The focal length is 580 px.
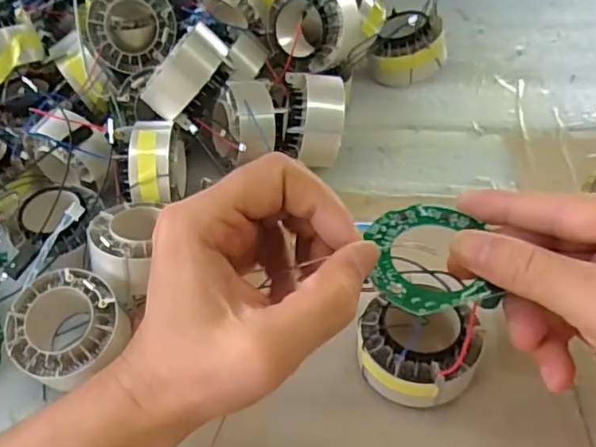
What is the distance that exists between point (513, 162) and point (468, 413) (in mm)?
212

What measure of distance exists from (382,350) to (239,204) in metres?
0.143

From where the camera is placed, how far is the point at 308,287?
0.217 meters

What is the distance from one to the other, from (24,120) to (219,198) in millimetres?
299

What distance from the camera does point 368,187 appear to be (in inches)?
17.67

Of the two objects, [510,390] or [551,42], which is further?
[551,42]

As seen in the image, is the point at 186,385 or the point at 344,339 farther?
the point at 344,339

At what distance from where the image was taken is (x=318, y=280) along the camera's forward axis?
0.218 m

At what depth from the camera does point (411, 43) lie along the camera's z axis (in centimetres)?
51.1

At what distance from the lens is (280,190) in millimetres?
234

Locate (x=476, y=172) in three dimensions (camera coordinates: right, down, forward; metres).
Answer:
(0.132, -0.037, 0.457)

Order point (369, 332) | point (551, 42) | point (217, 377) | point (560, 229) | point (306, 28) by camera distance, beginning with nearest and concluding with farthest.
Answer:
1. point (217, 377)
2. point (560, 229)
3. point (369, 332)
4. point (306, 28)
5. point (551, 42)

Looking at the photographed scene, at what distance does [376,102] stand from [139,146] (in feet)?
0.746

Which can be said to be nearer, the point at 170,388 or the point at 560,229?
the point at 170,388

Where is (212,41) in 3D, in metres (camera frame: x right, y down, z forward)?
(-0.058, -0.122, 0.398)

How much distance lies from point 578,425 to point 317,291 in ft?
0.663

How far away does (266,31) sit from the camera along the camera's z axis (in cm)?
46.3

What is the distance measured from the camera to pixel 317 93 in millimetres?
415

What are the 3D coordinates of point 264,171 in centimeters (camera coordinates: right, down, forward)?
(-1.3, -2.0, 23.0)

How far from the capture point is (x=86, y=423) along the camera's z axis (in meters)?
0.225

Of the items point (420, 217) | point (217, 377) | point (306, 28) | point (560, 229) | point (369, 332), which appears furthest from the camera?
point (306, 28)

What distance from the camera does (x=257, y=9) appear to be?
45.6 centimetres

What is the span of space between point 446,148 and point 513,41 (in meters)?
0.172
